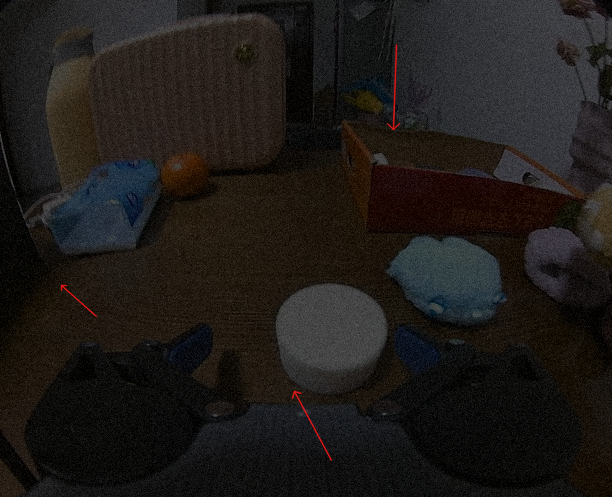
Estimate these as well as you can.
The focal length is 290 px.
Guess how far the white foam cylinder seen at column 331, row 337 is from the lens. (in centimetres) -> 13.6 cm
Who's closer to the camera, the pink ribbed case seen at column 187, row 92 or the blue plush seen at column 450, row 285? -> the blue plush
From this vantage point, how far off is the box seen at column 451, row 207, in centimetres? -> 25.2 cm
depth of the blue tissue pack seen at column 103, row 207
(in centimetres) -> 21.6 cm
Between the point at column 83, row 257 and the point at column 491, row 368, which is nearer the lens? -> the point at column 491, row 368
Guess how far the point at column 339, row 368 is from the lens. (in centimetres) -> 12.3 cm
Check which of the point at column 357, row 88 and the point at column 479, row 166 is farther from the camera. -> the point at column 357, row 88
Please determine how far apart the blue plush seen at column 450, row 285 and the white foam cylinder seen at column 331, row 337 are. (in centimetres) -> 8.8 cm
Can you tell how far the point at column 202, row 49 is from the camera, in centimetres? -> 28.0 cm
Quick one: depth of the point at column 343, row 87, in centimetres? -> 246.5 cm
